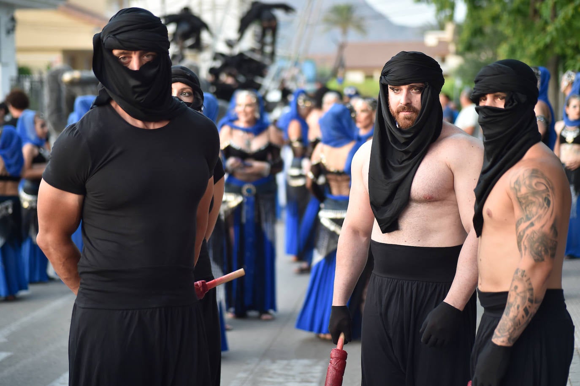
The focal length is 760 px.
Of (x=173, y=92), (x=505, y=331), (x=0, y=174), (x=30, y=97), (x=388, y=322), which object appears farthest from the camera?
(x=30, y=97)

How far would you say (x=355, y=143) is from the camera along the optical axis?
6938 millimetres

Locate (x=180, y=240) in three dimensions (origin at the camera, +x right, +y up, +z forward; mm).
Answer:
(-421, -180, 2904)

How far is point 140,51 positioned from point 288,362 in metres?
3.86

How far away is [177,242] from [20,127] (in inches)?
283

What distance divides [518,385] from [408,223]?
37.0 inches

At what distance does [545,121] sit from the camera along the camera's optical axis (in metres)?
7.08

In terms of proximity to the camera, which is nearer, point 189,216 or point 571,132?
point 189,216

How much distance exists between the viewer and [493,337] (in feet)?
9.38

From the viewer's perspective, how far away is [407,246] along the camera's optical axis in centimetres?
350

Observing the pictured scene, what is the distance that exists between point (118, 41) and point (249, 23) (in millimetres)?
15423

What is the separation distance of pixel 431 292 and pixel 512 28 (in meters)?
11.7

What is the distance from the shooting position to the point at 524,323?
2795mm

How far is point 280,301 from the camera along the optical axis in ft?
27.9

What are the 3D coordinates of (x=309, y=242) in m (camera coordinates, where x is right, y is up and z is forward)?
(0.26, -0.64, 9.89)

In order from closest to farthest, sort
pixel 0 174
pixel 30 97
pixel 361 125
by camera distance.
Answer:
pixel 361 125, pixel 0 174, pixel 30 97

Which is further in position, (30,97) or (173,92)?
(30,97)

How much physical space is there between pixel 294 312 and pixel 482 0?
1077cm

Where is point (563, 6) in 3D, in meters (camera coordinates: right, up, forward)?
(4.38, 2.97, 12.14)

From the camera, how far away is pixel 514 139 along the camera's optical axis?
2900mm

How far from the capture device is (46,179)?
9.21ft

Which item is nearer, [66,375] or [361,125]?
[66,375]

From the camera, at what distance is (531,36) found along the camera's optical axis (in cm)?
1352
